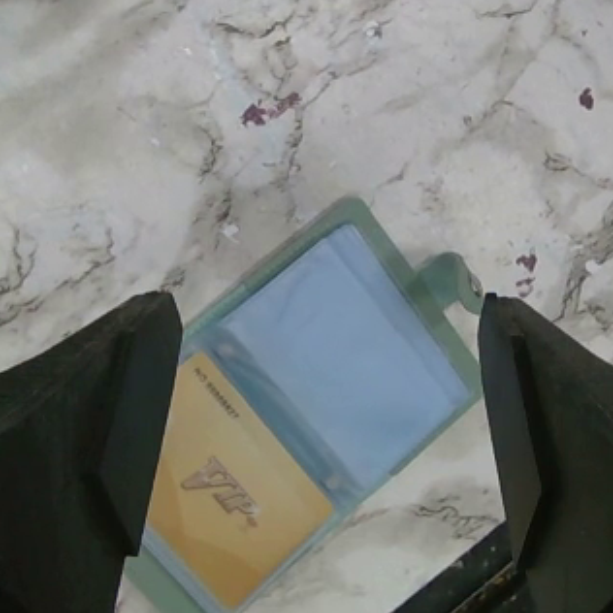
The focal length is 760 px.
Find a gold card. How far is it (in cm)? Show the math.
Location: (235, 505)
Opposite edges: (158, 532), (270, 433)
Span in the image = √((270 − 158)² + (532 − 433)²) = 149 px
Actual span ≈ 5.4 cm
Depth = focal length × actual span / span in the image = 760 × 5.4 / 149 = 27.5 cm
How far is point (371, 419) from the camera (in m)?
0.31
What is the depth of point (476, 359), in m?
0.33
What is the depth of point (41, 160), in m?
0.28
